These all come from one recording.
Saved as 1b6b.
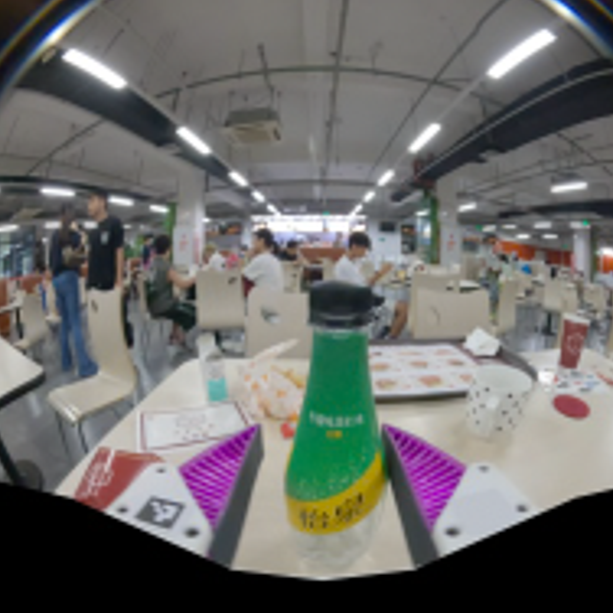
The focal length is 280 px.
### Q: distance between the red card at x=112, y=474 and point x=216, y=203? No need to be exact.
29 ft.

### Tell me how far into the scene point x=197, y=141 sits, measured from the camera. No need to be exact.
11 ft.

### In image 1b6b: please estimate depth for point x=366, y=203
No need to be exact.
25 ft.

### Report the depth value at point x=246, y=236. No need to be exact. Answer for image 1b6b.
26 ft.

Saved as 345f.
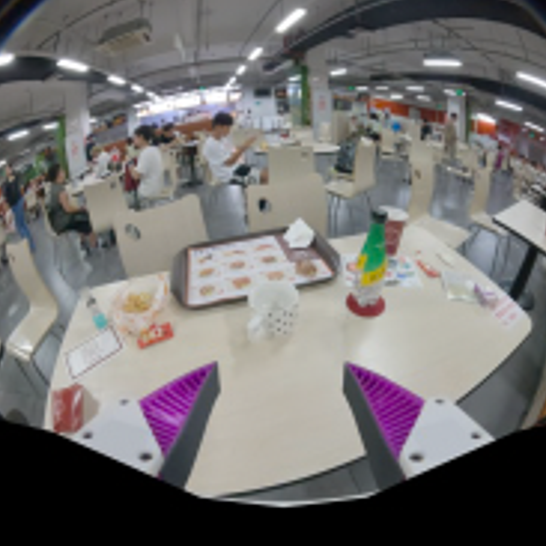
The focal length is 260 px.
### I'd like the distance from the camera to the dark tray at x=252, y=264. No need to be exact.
2 ft.

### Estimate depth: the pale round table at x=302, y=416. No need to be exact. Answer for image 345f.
1 ft.

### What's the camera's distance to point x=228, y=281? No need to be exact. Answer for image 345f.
2 ft.

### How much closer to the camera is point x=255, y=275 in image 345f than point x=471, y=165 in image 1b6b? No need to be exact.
14 ft.

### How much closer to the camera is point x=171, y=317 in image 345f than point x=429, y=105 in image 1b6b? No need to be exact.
9 ft.

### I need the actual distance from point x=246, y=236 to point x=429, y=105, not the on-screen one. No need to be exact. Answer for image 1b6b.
20 ft.

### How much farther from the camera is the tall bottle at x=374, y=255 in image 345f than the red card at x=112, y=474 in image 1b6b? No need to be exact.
1 ft.

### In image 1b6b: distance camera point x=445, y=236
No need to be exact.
21 ft.

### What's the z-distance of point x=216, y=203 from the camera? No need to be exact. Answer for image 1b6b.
26 ft.

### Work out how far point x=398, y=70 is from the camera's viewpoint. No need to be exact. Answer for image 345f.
17 ft.

